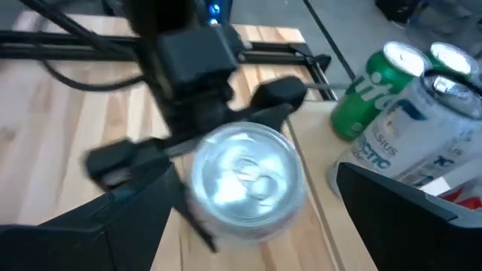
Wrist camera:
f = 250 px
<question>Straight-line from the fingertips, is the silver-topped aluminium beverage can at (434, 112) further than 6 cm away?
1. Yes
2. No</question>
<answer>1. Yes</answer>
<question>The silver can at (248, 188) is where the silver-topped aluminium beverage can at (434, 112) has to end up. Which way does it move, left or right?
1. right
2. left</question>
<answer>2. left</answer>
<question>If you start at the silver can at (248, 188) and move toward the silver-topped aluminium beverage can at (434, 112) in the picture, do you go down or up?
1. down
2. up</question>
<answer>2. up</answer>
